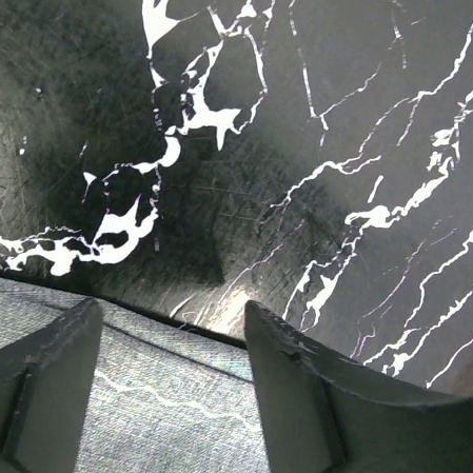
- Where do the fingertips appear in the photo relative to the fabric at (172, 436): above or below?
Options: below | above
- above
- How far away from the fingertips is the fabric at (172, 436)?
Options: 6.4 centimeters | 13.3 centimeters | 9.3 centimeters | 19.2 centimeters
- 6.4 centimeters
